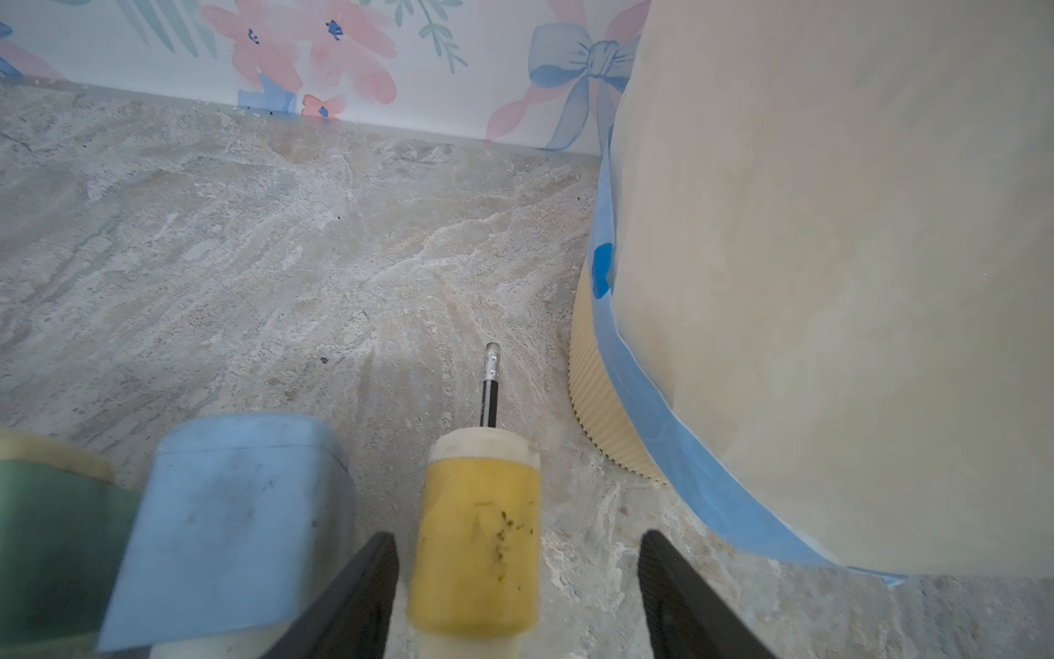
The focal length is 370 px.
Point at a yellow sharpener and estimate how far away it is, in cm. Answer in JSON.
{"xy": [475, 541], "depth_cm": 12.4}
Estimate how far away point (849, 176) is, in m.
0.077
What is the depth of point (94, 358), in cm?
20.2
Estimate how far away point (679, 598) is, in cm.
7.4
